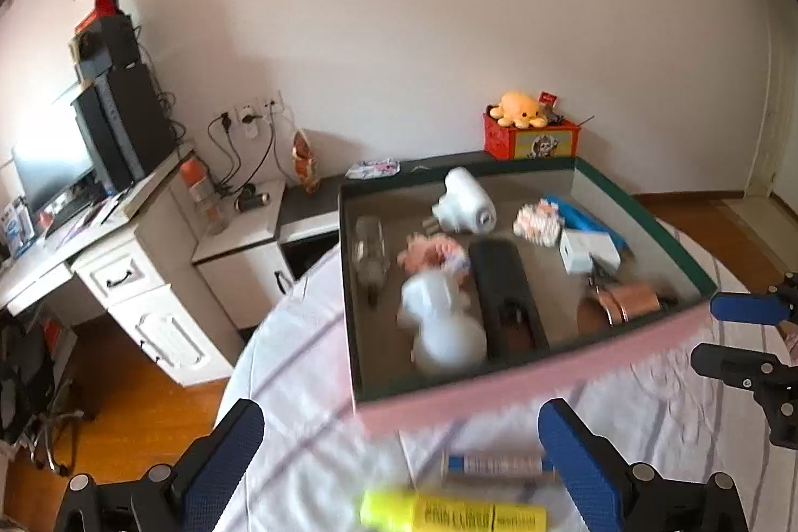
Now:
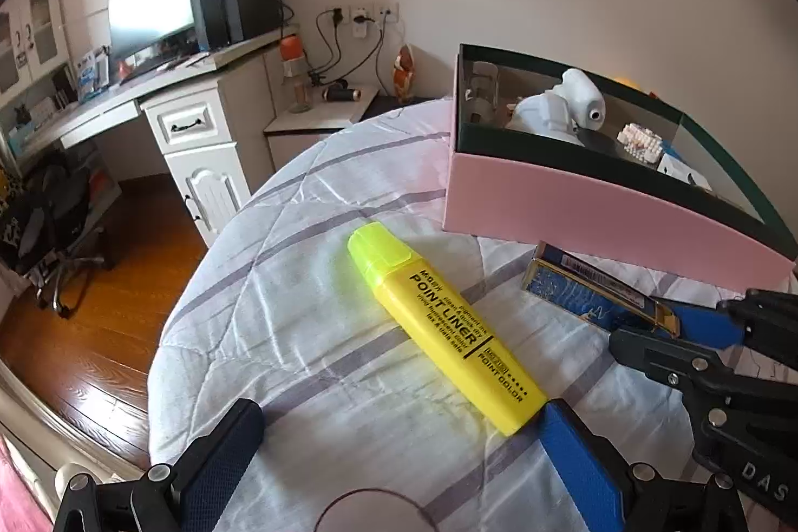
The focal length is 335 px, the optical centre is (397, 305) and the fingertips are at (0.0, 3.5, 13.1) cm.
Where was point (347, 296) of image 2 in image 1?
[322, 524]
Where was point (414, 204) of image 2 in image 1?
[343, 417]
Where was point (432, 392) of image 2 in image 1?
out of view
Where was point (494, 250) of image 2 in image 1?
[414, 447]
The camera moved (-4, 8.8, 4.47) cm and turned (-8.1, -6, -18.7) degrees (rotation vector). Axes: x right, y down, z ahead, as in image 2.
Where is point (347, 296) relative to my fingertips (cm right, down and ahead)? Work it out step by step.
Match in image 1: (322, 524)
Lens distortion: too large to triangulate
Estimated depth ~ 13.4 cm
Right of the camera = (x - centre x) * depth / focal length = (347 - 397) * 13.4 / 335 = -2.0 cm
Down from the camera = (y - centre y) * depth / focal length = (296 - 305) * 13.4 / 335 = -0.4 cm
From the fingertips = (right, down, depth) - fingertips = (-2.0, -0.4, 13.4) - (0.0, 3.5, 13.1) = (-2.0, -3.9, 0.3) cm
Is that point where the fingertips would close? no
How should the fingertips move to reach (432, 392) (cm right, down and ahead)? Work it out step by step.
Match in image 1: out of view, so can't triangulate
Estimated depth ~ 11.2 cm
Right of the camera = (x - centre x) * depth / focal length = (432 - 397) * 11.2 / 335 = 1.2 cm
Down from the camera = (y - centre y) * depth / focal length = (392 - 305) * 11.2 / 335 = 2.9 cm
From the fingertips = (right, down, depth) - fingertips = (1.2, 2.9, 11.2) - (0.0, 3.5, 13.1) = (1.2, -0.6, -1.9) cm
Is that point where the fingertips would close? yes
